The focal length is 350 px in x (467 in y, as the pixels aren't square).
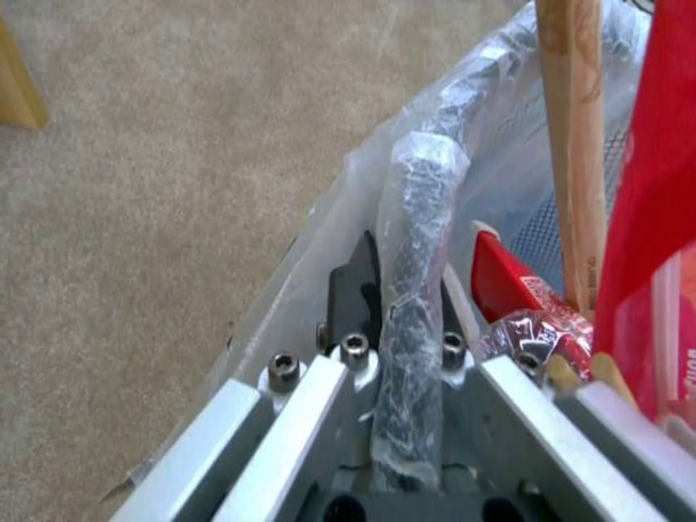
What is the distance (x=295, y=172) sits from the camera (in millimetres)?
595

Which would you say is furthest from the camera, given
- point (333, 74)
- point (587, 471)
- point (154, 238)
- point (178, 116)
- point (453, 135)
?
point (333, 74)

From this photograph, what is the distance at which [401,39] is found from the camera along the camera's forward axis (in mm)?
856

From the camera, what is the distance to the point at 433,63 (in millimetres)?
833

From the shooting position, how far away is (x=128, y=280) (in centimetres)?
45.6

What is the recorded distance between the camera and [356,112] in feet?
2.291

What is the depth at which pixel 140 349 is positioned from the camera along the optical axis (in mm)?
421

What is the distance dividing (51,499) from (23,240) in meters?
0.258

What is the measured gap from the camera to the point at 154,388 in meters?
0.405

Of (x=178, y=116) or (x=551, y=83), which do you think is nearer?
(x=551, y=83)

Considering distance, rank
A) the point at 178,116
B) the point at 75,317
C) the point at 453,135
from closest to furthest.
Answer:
the point at 453,135 → the point at 75,317 → the point at 178,116

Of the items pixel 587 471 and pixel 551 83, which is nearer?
pixel 587 471

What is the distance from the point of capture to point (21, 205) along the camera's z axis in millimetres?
474

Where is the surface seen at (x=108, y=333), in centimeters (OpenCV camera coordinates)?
(-28.8, 6.4, 42.2)

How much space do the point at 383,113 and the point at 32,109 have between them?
57.2 centimetres

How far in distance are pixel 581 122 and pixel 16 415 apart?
1.684 feet

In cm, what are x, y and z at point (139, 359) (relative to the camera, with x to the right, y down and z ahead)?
(-24.6, 8.7, 41.6)

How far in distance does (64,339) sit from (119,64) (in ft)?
1.353

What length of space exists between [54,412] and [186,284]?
16.8 centimetres

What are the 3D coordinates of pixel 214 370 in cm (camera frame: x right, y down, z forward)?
(-15.8, 9.6, 41.7)

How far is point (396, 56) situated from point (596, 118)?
31.02 inches

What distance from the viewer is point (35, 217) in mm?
470
